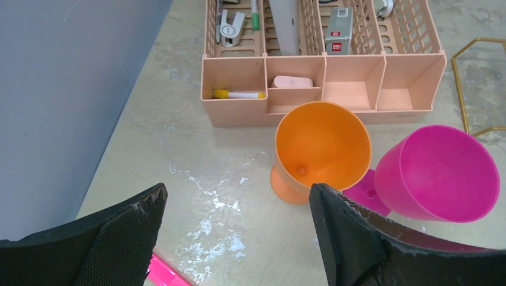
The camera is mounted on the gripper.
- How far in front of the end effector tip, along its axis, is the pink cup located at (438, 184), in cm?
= 6.4
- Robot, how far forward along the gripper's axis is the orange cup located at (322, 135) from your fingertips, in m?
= 0.113
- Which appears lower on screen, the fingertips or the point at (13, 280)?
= the point at (13, 280)
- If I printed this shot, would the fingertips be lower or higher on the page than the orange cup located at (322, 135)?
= lower
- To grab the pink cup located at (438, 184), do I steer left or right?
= right
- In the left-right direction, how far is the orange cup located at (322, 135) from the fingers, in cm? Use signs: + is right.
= +7.9
